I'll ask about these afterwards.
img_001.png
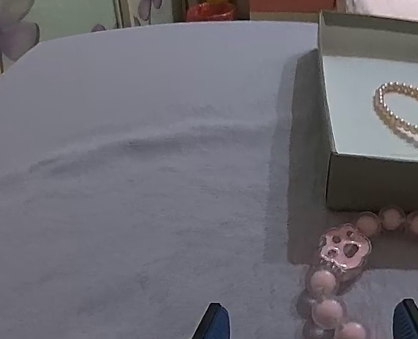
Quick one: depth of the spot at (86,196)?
20.8 cm
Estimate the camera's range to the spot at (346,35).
30.2 cm
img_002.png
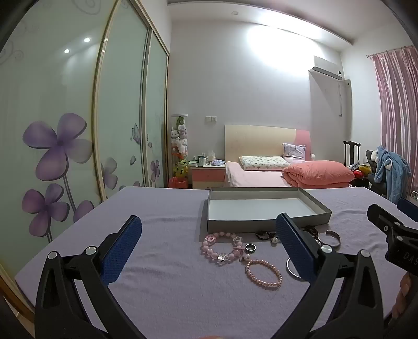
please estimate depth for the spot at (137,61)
119.3 cm
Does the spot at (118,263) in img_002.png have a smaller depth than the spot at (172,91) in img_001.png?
yep
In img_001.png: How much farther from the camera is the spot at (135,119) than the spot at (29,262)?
8.2 cm
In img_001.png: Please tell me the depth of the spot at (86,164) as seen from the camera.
23.0 cm
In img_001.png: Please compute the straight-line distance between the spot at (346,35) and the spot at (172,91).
15.6 cm
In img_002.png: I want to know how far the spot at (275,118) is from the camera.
229.9 cm
